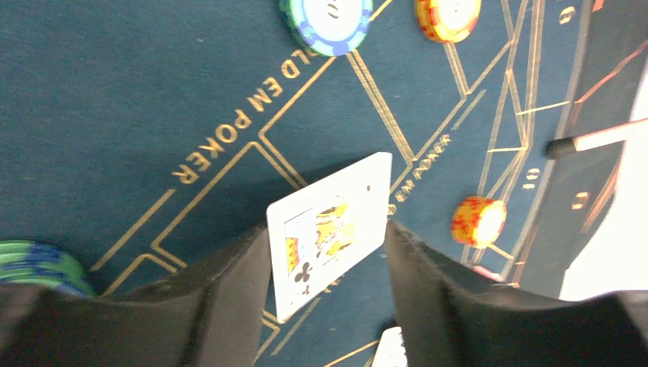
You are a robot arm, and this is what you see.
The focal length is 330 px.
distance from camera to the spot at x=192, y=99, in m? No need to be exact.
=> 0.12
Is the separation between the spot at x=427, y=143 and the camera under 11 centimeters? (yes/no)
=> No
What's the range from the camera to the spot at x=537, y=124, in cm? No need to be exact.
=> 30
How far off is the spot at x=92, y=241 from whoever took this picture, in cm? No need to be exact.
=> 12
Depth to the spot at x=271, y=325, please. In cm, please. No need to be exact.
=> 18
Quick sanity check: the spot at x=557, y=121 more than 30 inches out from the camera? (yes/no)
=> No
